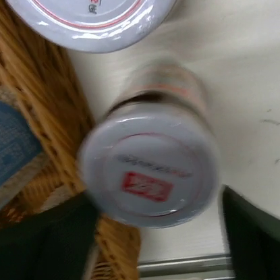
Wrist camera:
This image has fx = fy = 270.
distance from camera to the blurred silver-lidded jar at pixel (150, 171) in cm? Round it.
Around 11 centimeters.
